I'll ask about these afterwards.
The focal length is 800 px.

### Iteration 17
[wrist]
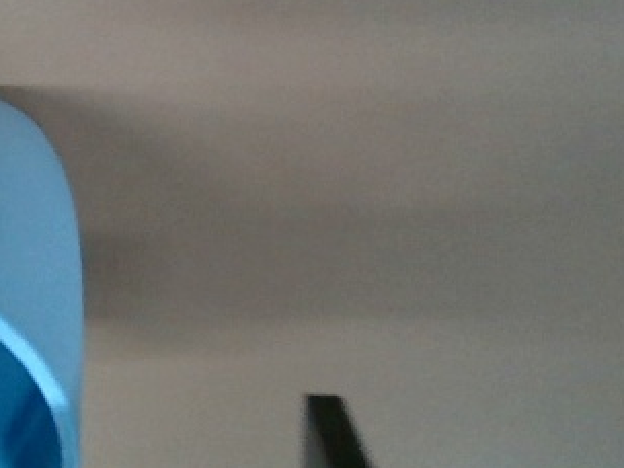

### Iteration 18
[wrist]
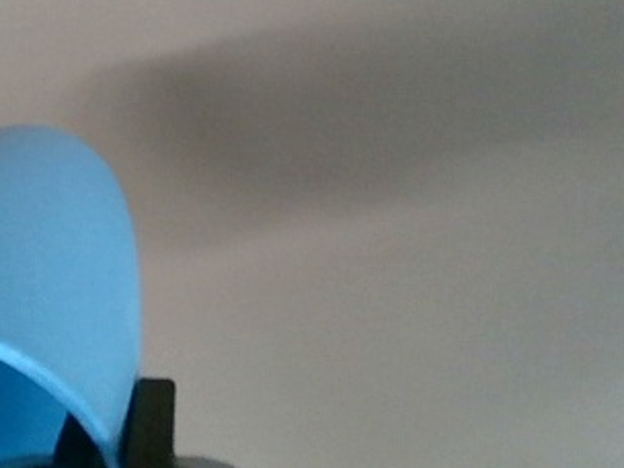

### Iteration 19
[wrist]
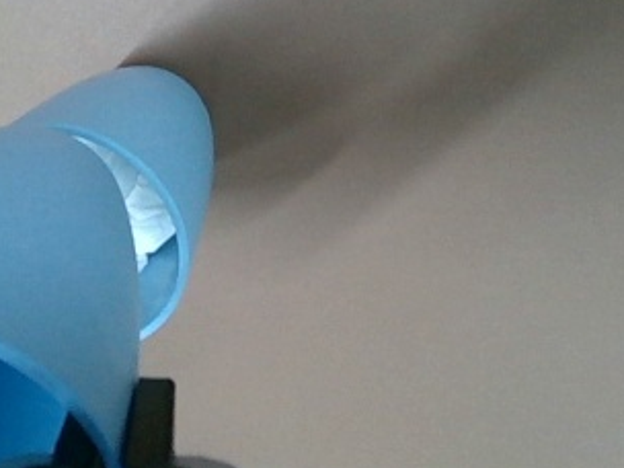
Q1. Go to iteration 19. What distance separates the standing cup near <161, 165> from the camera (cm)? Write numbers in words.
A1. Twenty-four centimetres

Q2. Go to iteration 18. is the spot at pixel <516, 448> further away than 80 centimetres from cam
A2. Nope

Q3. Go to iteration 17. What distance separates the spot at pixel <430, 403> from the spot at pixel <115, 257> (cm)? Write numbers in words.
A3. Twelve centimetres

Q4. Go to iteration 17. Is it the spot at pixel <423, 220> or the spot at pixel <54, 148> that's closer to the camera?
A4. The spot at pixel <54, 148>

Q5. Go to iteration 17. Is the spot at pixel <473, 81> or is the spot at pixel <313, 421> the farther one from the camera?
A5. The spot at pixel <473, 81>

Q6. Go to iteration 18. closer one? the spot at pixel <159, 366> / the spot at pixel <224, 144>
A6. The spot at pixel <224, 144>

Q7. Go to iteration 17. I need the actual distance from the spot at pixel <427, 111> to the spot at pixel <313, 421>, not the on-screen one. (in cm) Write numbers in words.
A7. Eleven centimetres

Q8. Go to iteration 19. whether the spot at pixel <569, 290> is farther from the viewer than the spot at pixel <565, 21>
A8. Yep

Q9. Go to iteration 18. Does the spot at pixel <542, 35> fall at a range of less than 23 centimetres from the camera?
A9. Nope

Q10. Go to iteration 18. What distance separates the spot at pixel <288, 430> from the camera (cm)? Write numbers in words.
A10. Forty-one centimetres

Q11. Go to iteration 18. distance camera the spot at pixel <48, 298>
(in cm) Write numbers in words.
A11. Thirteen centimetres

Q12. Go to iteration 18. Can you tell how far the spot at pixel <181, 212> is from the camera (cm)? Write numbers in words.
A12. Thirty-four centimetres

